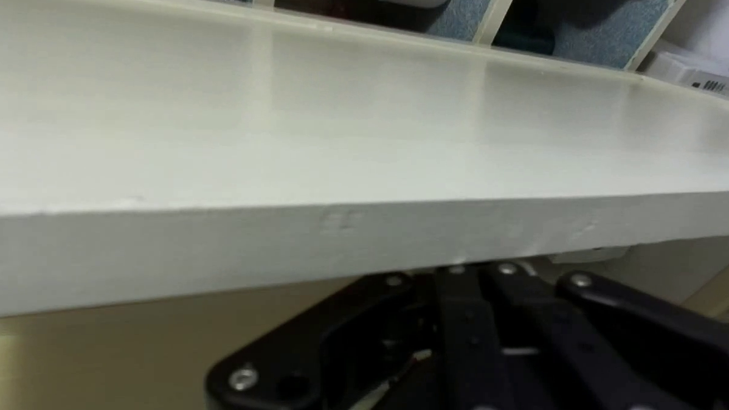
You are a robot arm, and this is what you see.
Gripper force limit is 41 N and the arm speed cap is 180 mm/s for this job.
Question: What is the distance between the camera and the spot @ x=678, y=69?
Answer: roughly 779 millimetres

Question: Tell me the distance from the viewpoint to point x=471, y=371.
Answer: roughly 79 millimetres

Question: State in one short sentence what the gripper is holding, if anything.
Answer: No held object is visible in the gripper.

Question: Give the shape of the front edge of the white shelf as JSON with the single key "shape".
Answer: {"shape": "long straight strip"}

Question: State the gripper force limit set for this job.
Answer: 41 N

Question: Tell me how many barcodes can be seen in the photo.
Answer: One barcode

